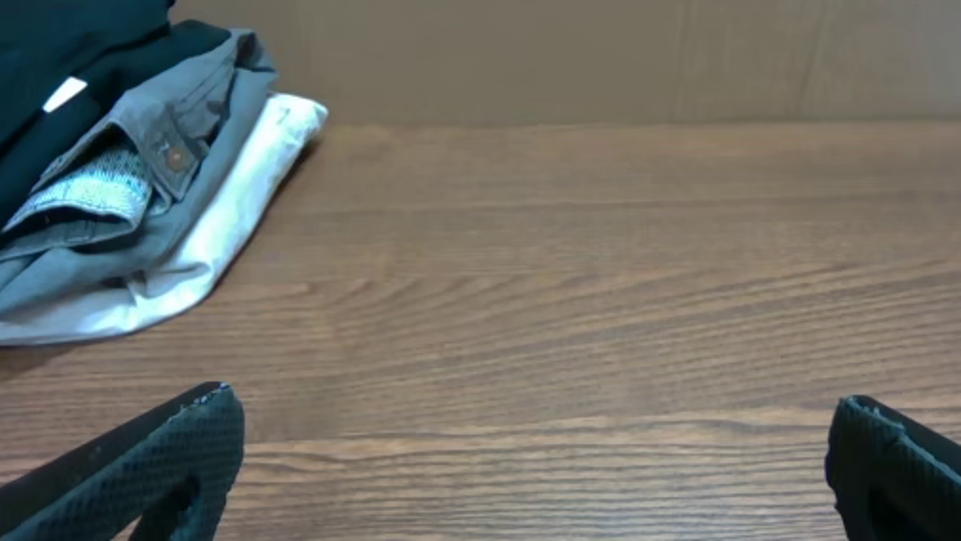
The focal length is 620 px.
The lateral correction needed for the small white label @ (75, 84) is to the left.
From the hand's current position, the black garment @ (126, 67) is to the left.
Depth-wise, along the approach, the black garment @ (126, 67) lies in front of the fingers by 0.296 m.
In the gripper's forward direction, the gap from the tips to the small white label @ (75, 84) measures 0.266 m.
